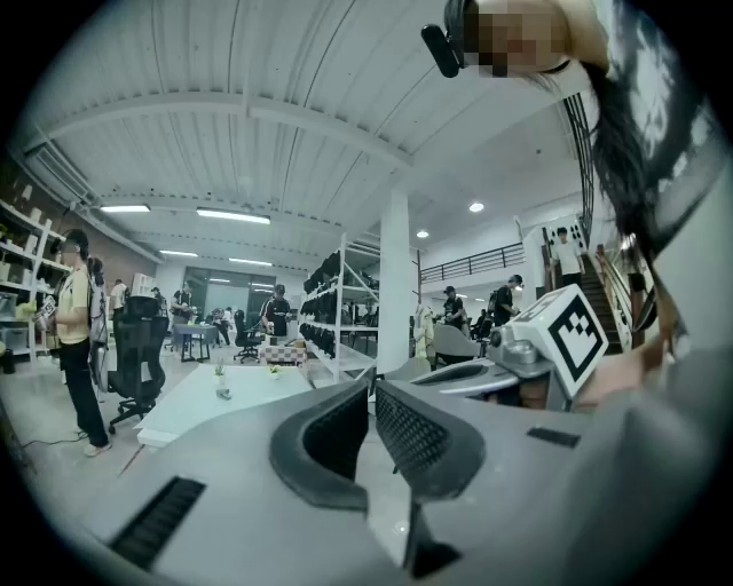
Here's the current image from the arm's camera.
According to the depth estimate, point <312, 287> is 2.9 m from the camera.
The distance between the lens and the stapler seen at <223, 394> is 0.5 m.
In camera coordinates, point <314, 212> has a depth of 2.9 m.
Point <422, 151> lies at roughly 1.5 m from the camera.
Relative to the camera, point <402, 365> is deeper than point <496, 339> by 1.3 m.
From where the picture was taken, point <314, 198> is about 2.5 m away.
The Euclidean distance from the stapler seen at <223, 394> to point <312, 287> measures 2.5 m.
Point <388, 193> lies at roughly 1.9 m from the camera.
